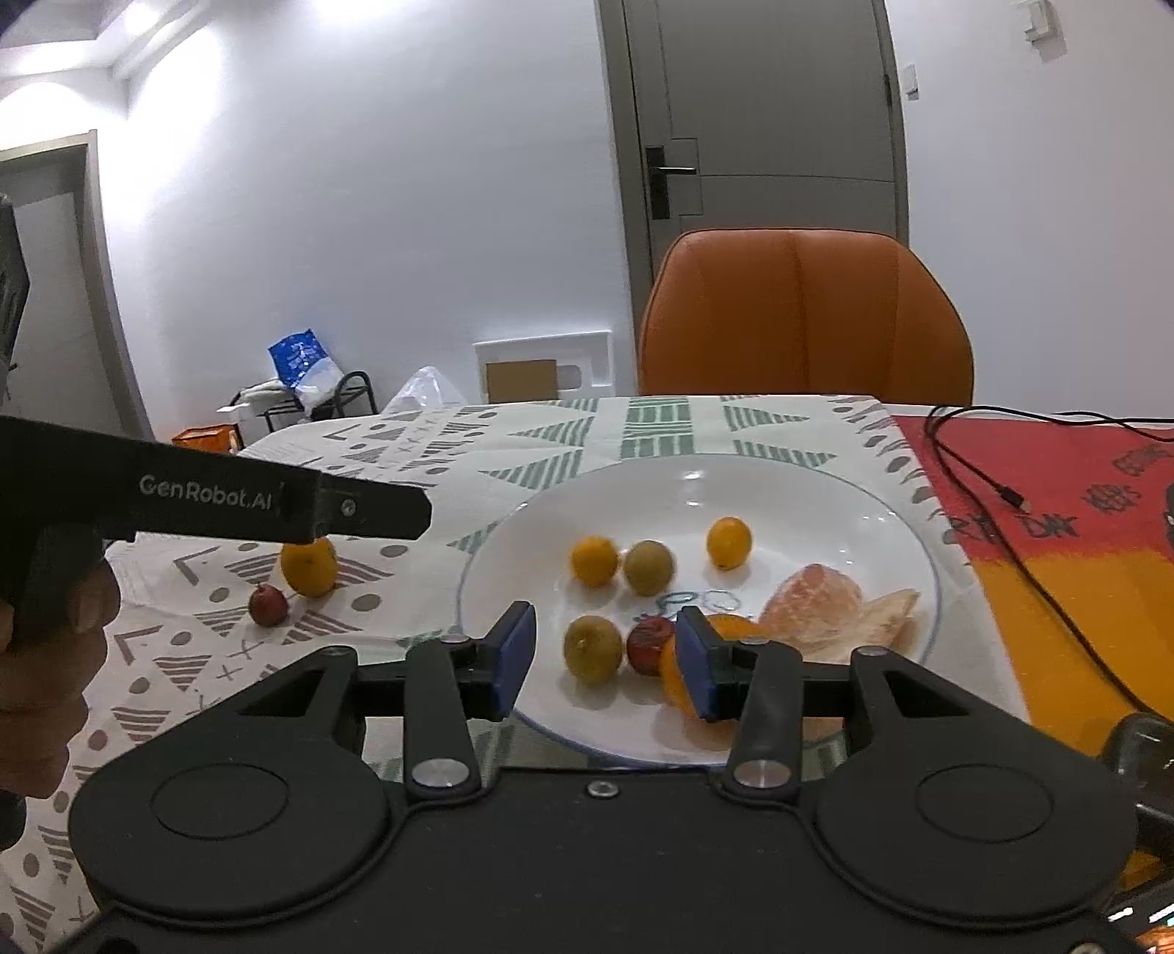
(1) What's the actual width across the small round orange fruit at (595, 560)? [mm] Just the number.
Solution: 24
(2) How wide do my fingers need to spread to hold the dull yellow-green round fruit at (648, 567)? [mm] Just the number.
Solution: 26
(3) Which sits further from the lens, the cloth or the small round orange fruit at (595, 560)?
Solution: small round orange fruit
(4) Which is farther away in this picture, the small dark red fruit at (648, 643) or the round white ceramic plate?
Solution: round white ceramic plate
